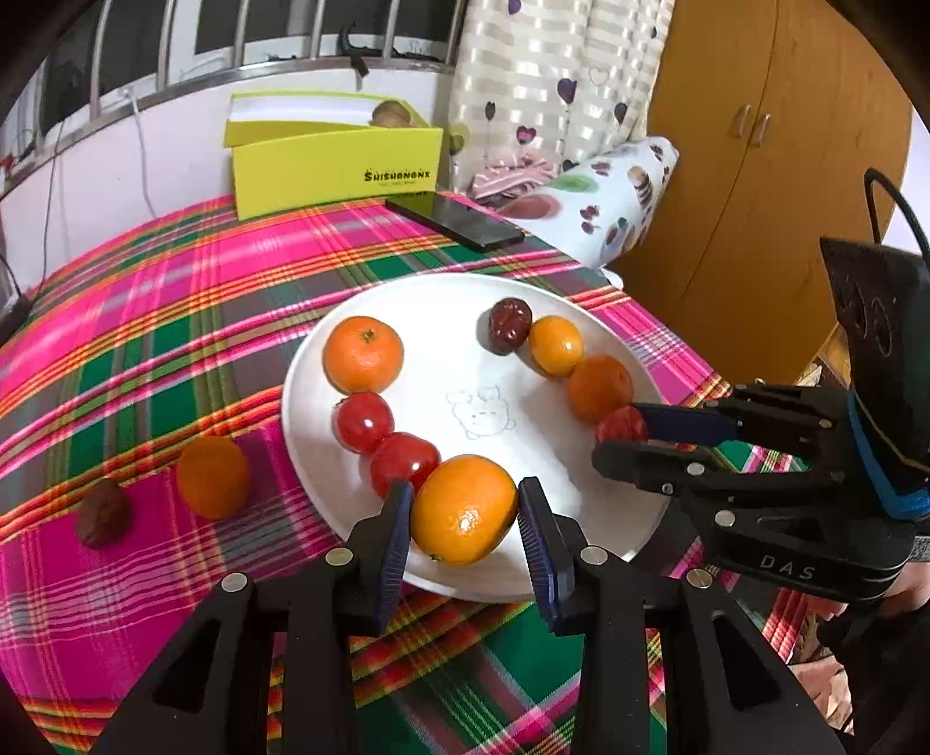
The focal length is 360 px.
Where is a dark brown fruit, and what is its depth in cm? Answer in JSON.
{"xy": [511, 315], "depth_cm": 20.9}
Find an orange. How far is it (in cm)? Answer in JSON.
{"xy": [463, 512], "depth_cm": 10.1}
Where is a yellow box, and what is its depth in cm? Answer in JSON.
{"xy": [295, 153], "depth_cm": 30.5}
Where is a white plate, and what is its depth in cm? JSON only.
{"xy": [460, 396], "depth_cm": 18.7}
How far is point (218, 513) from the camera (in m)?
0.114
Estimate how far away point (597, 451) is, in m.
0.147
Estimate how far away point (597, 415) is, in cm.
17.6
